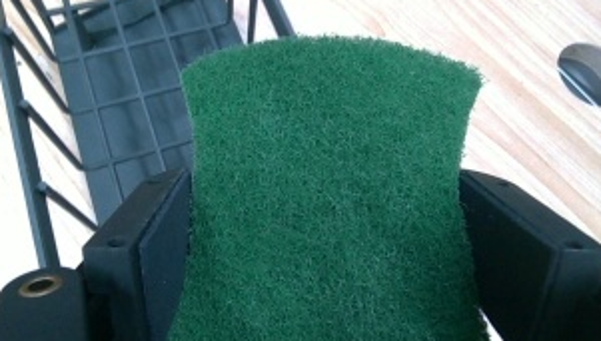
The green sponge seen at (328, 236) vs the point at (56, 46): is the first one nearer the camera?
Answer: yes
